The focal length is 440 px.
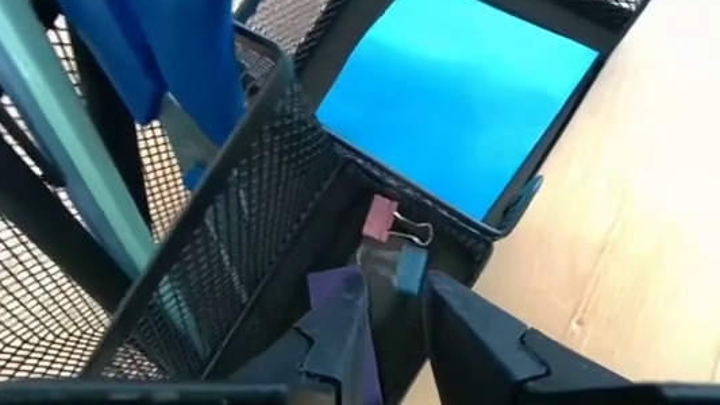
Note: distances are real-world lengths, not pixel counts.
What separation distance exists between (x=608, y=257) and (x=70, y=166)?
168mm

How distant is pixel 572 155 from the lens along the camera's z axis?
168 millimetres

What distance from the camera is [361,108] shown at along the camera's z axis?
177 millimetres

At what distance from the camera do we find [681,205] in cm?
16.0

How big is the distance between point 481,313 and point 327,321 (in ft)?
0.10

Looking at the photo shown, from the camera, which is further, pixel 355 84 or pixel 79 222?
pixel 355 84

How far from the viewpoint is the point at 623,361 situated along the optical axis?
0.15 m

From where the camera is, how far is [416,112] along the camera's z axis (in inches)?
6.87

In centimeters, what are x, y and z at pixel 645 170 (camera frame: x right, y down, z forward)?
(10.5, -1.2, 16.4)

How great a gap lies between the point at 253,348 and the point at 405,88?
118 millimetres

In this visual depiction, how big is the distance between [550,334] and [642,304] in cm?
3.3

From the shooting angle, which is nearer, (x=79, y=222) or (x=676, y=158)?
(x=79, y=222)

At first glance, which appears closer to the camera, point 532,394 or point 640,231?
point 532,394

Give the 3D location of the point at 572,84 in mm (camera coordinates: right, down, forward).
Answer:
(81, -45, 171)

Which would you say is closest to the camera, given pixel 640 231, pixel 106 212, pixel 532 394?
pixel 532 394

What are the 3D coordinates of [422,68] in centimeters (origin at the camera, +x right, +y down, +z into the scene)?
(2.5, -5.4, 17.9)

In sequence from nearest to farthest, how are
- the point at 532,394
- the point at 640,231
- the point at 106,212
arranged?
the point at 532,394 < the point at 106,212 < the point at 640,231

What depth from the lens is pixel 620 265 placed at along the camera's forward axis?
0.16 meters

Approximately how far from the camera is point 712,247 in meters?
0.16

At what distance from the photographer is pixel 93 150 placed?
9.4 cm

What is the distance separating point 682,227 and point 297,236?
14.0 cm

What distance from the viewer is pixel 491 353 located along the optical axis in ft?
0.22

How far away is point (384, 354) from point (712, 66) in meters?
0.16
